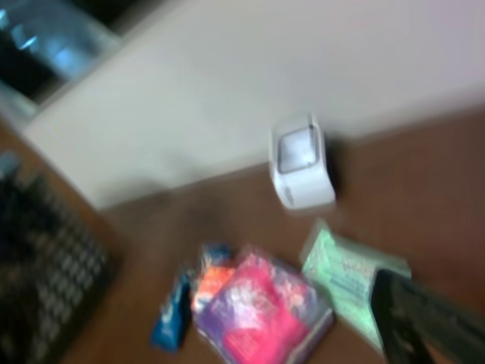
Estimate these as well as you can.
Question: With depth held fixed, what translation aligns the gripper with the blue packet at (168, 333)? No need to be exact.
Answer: 5 cm to the left, then 33 cm down

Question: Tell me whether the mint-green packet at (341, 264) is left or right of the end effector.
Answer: right

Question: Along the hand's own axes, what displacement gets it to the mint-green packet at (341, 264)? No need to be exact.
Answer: 16 cm to the right, then 16 cm down, then 22 cm forward

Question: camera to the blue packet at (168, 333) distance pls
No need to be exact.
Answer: 48 cm

